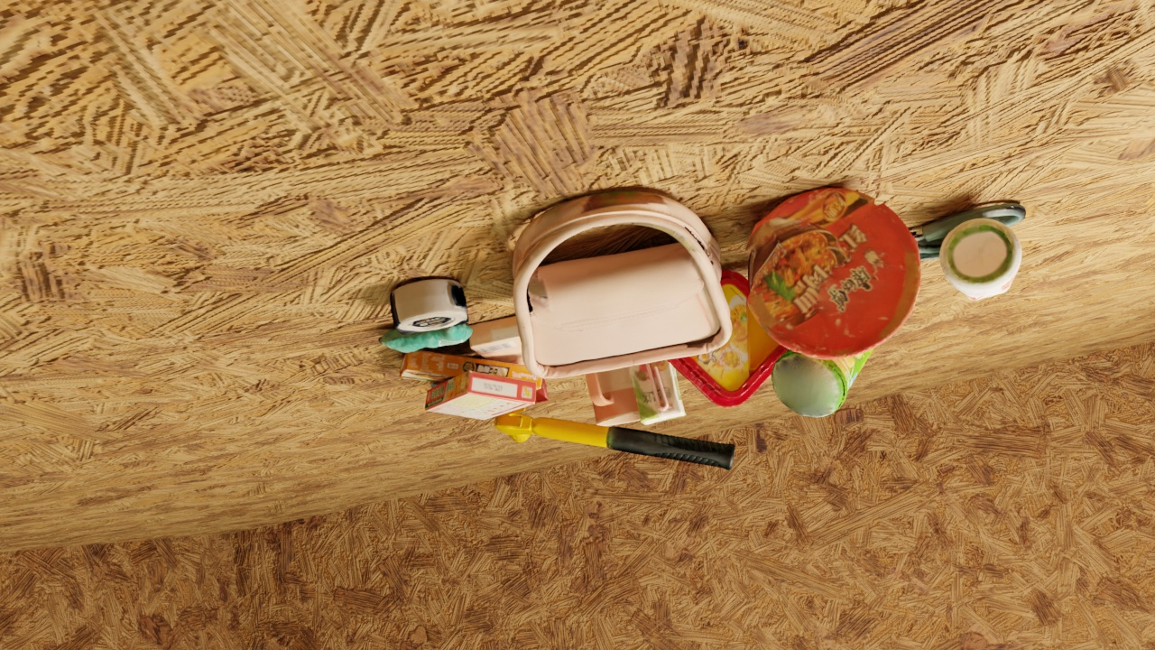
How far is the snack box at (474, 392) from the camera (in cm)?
92.6
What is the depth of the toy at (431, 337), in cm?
83.1
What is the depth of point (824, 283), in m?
0.66
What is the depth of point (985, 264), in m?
0.80
